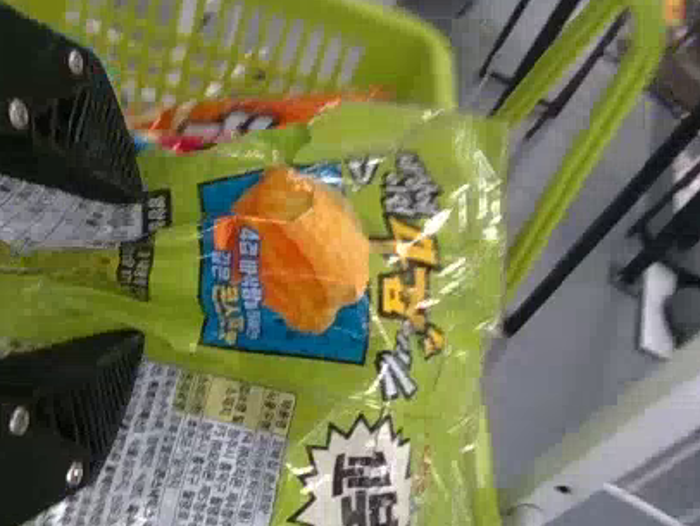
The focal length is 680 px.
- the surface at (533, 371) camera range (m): 1.67
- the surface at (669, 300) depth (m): 2.00
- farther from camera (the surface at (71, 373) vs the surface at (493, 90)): surface at (493, 90)
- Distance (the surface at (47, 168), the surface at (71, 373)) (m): 0.04
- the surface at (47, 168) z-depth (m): 0.15
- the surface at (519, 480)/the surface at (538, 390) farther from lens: surface at (538, 390)
